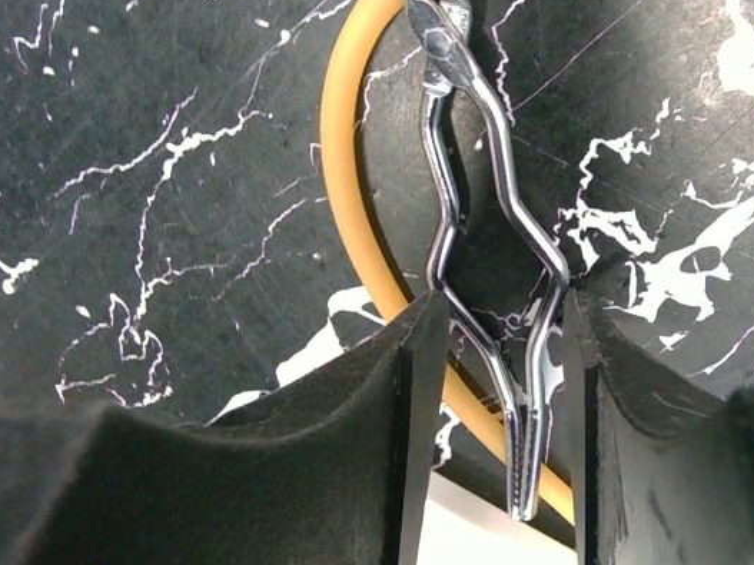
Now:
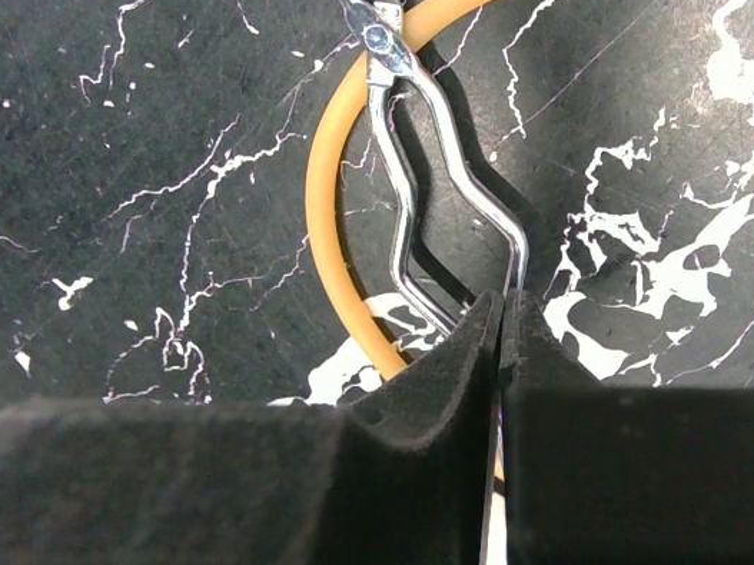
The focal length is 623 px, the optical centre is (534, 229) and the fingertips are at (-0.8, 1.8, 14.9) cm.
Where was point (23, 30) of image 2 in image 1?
out of view
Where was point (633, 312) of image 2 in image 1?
[624, 314]
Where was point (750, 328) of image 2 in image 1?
[748, 335]
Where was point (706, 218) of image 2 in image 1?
[707, 218]
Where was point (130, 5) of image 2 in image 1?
out of view
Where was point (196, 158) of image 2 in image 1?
[150, 134]
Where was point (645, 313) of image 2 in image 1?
[638, 316]
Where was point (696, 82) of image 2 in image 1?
[704, 71]
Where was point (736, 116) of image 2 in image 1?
[746, 110]
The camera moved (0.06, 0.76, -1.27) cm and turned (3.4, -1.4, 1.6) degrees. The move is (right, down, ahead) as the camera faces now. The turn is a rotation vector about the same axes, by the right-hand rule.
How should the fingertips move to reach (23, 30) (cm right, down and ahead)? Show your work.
Same point in image 1: out of view, so can't triangulate
Depth: about 15.5 cm
Right of the camera: about -12.9 cm
Down from the camera: about -5.0 cm
Offset = (right, down, depth) - fingertips = (-12.9, -5.0, 15.5) - (-0.8, 1.8, 14.9) = (-12.1, -6.8, 0.6) cm
Between the fingers? no
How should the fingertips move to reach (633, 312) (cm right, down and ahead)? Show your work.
Same point in image 1: (624, 314)
Lens distortion: small
With the camera's turn undone = (624, 314) rotated by (-3.4, 1.4, -1.6) degrees = (643, 350)
Parallax in y = 350 - 312 = 38 px
Pixels from centre = 350 - 229 = 121 px
Depth = (focal length * move down - pixels from centre * move ahead) / parallax = (623 * 0.76 - 121 * (-1.27)) / 38 = (473.48 - (-153.67)) / 38 = 627.15 / 38 = 16.5 cm
Right of the camera = (x - centre x) * depth / focal length = (633 - 534) * 16.5 / 623 = 2.6 cm
Down from the camera = (y - centre y) * depth / focal length = (312 - 229) * 16.5 / 623 = 2.2 cm
Offset = (right, down, depth) - fingertips = (2.6, 2.2, 16.5) - (-0.8, 1.8, 14.9) = (3.4, 0.4, 1.6) cm
Between the fingers? maybe
